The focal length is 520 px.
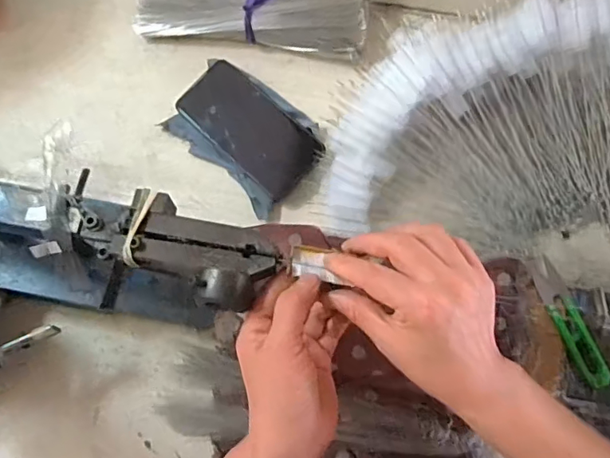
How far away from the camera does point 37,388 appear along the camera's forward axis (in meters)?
0.49

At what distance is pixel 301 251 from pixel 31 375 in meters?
0.31

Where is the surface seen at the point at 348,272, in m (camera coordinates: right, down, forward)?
(0.028, 0.028, 0.338)

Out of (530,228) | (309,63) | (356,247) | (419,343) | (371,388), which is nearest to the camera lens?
(419,343)

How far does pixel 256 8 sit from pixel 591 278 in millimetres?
446

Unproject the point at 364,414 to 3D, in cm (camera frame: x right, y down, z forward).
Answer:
(5.4, 16.9, 47.0)

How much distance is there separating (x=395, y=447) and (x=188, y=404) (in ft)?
0.64

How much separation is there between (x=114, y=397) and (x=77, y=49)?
0.40 m

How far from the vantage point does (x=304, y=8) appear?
571 millimetres

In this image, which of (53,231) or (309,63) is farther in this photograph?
(309,63)

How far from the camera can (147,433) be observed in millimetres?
478

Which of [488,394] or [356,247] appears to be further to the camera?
[356,247]

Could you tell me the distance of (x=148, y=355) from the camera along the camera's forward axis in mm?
501

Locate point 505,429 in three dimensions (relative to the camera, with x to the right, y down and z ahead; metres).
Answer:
(0.123, 0.123, 0.319)

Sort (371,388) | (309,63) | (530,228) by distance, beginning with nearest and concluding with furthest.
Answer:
1. (371,388)
2. (530,228)
3. (309,63)

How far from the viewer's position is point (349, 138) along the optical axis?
0.52m

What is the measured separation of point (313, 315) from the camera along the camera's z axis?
15.00 inches

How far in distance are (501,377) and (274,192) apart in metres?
0.30

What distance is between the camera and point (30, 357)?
49.0 centimetres

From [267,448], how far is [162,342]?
0.22 meters

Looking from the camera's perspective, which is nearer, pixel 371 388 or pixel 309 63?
pixel 371 388

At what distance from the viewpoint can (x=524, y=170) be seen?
1.772ft

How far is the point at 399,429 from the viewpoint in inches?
18.29
